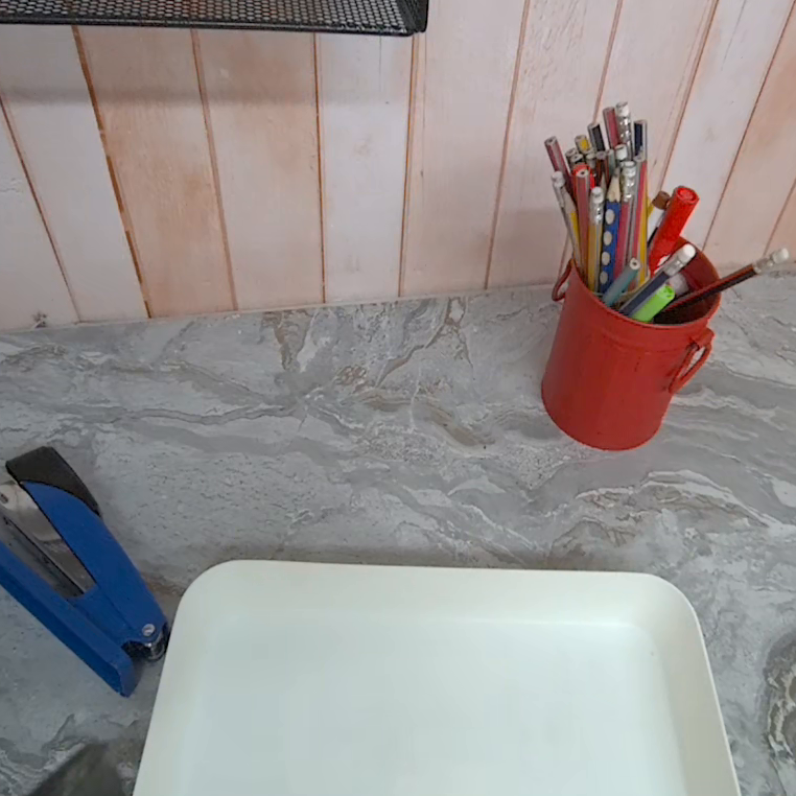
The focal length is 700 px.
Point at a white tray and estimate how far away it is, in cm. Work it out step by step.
Pixel: (440, 779)
Edges: (140, 769), (732, 769)
Size in the image = 732 - 140 = 592 px
Real size ≈ 27.1 cm
Depth = focal length * real size / size in the image = 700 * 27.1 / 592 = 32.0 cm
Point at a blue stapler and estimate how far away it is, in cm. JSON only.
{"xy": [85, 592], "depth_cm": 36.1}
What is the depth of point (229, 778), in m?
0.330
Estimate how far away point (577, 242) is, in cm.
40.8
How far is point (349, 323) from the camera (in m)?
0.539
